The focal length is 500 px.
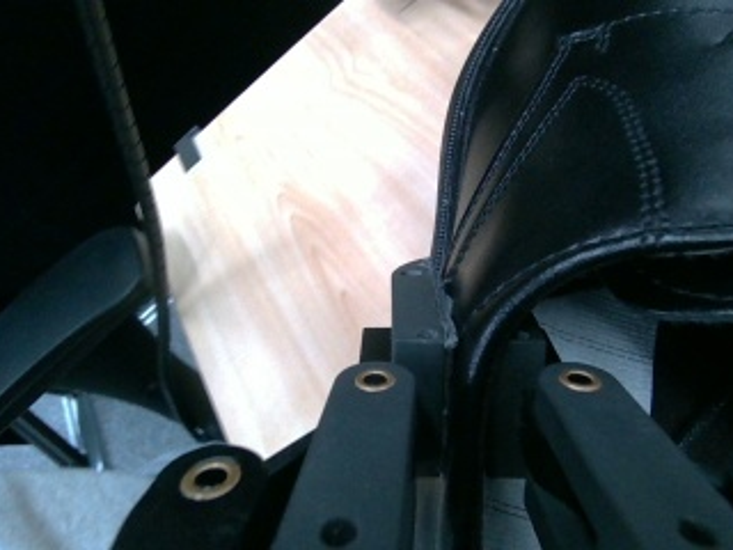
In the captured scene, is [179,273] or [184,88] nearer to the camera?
[179,273]

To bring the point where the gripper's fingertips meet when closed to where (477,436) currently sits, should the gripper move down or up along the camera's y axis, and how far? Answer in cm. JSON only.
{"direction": "down", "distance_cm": 2.0}

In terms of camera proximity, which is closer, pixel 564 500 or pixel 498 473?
pixel 564 500

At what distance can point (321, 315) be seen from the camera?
1.168 ft

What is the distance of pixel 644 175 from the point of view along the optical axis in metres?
0.076

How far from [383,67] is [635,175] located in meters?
0.381

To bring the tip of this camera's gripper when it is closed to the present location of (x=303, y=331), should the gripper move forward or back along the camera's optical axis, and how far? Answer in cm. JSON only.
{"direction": "forward", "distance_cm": 24.8}

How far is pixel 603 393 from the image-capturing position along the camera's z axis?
0.223 feet

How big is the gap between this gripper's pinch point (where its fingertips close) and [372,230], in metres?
0.255

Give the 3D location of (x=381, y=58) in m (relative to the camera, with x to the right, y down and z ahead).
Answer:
(0.014, -0.186, 0.427)

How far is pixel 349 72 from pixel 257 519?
436 millimetres

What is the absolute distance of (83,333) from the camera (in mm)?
408

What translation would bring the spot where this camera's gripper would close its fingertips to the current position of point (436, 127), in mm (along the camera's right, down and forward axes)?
(35, -117, 259)

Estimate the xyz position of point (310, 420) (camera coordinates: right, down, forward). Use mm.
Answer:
(-36, 95, 330)

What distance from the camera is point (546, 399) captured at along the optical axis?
2.68 inches

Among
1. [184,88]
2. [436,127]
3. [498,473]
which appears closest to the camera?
[498,473]

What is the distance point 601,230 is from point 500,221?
0.022 m

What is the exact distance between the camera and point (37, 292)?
446mm

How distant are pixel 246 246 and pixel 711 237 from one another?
0.381 m

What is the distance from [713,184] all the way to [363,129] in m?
0.353

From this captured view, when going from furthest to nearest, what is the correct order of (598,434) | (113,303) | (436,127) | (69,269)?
(69,269)
(113,303)
(436,127)
(598,434)

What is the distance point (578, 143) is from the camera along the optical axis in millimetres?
88

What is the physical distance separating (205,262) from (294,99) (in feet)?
0.548

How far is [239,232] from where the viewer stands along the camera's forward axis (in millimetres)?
428

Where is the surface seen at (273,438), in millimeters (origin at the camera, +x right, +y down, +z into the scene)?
(-61, 109, 338)

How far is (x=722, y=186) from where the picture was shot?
0.236 feet

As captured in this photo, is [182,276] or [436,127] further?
[182,276]
